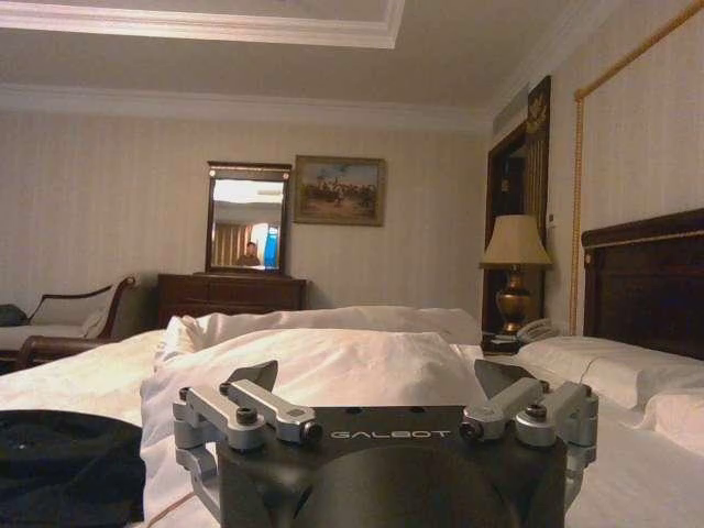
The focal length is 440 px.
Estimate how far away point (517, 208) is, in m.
3.44
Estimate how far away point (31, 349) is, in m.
1.82
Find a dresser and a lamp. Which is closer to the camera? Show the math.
Dresser: pixel (201, 294), depth ~ 318.9 cm
Lamp: pixel (514, 248), depth ~ 237.9 cm
Depths: 237.9 < 318.9
Answer: lamp
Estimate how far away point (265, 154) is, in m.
3.66
